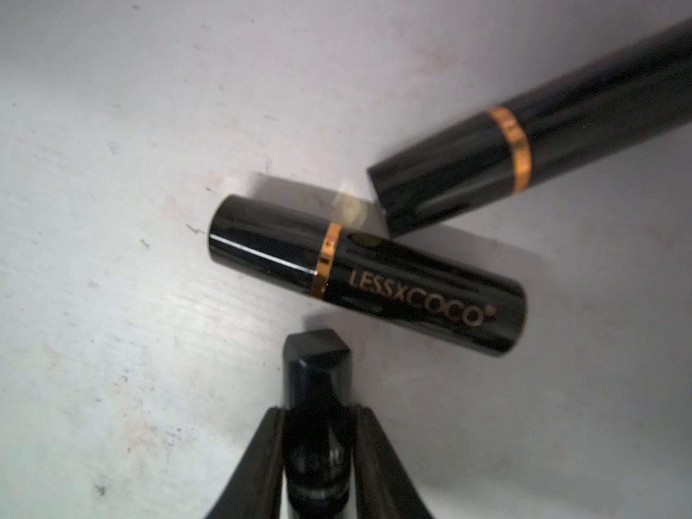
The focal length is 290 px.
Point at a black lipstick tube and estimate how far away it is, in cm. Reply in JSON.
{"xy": [352, 269], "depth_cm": 6.9}
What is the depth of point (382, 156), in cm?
8.2
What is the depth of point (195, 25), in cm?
8.3
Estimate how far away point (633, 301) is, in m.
0.080
